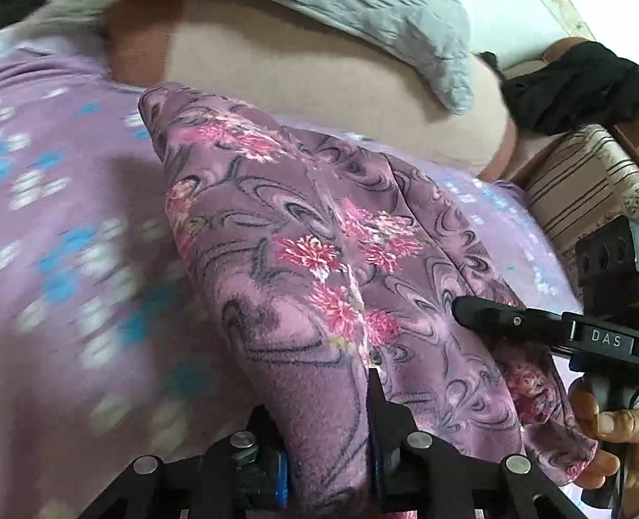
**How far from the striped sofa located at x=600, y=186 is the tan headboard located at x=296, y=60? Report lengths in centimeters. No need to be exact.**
around 67 cm

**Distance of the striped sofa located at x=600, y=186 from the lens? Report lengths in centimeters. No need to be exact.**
around 52 cm

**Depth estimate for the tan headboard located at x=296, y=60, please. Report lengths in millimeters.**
around 382 mm

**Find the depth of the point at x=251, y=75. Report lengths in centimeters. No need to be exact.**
around 38 cm

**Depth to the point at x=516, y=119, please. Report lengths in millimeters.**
around 586 mm

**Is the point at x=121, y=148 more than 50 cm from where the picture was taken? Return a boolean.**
false

